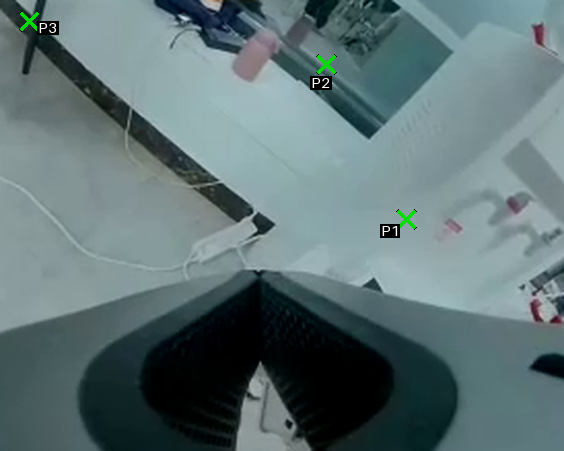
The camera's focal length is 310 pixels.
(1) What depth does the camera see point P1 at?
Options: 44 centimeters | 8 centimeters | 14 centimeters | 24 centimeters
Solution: 44 centimeters
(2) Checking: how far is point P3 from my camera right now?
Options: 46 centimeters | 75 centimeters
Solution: 75 centimeters
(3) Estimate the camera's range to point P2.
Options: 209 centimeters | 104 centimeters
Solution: 104 centimeters
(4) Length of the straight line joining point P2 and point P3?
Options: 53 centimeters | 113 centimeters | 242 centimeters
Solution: 113 centimeters
